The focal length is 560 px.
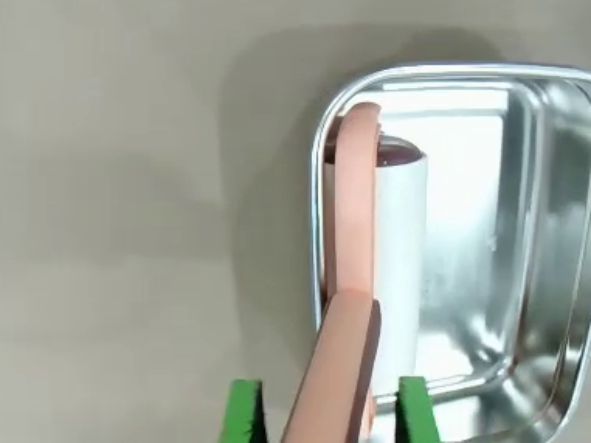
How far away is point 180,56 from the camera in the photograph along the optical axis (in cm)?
21.5

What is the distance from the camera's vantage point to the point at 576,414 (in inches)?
12.81

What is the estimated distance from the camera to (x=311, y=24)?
0.717 ft

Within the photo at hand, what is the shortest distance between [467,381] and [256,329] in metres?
0.120

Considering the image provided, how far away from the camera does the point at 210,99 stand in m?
0.223

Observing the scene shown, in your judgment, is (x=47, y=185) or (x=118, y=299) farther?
(x=118, y=299)

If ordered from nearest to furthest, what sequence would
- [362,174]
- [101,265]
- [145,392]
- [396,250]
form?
[362,174] < [396,250] < [101,265] < [145,392]

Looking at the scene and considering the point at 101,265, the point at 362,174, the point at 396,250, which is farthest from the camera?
the point at 101,265

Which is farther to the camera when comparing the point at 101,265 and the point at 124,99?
the point at 101,265

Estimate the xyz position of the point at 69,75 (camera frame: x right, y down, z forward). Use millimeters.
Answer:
(-91, -59, 209)

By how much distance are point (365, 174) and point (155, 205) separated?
9.6 cm

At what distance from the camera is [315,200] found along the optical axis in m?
0.187

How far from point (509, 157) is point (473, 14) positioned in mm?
68

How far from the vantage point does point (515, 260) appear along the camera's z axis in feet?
0.875

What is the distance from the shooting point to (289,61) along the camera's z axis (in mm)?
223

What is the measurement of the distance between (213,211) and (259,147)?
0.034 m

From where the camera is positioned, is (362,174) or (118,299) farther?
(118,299)

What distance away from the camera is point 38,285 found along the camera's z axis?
0.236m

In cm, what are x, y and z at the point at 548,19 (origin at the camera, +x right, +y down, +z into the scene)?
(11.6, -9.6, 23.2)

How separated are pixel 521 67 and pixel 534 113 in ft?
0.220

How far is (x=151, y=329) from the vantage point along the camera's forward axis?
0.832ft

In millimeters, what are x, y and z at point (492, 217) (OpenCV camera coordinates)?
(94, -3, 259)

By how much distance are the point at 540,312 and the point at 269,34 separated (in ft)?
0.602
